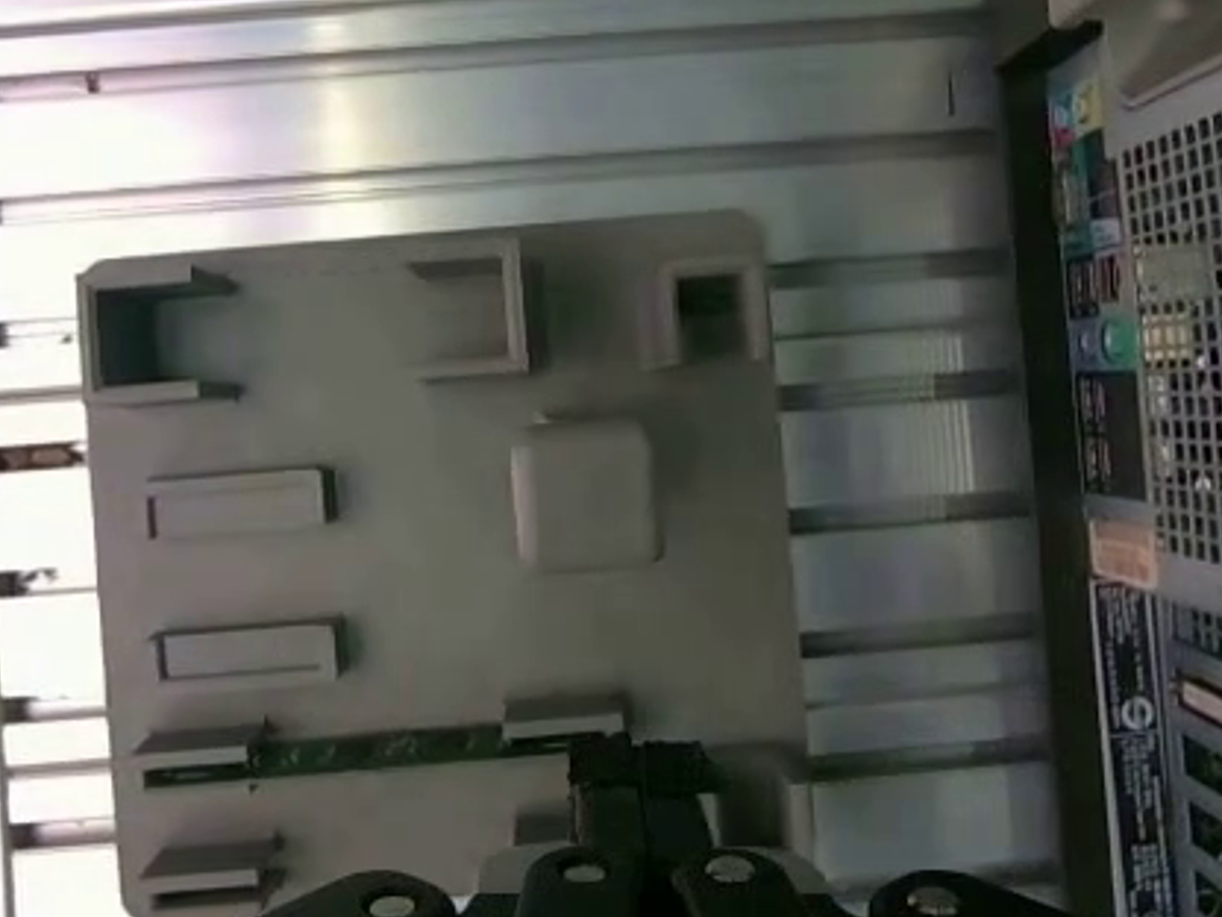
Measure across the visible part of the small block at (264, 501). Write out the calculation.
Physical size ≈ 5.5 cm
Endpoints: (149, 513), (327, 496)
Size in the image = √((327 − 149)² + (513 − 496)²) = 179 px
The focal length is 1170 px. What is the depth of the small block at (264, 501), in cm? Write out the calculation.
Distance from the camera = focal length × physical size ÷ size in the image = 1170 × 5.5 ÷ 179 = 35.9 cm
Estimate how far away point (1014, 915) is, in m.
0.105
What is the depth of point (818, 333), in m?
0.378
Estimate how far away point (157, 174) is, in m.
0.375
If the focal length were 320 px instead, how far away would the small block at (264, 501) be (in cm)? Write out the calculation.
Distance from the camera = focal length × physical size ÷ size in the image = 320 × 5.5 ÷ 179 = 9.8 cm
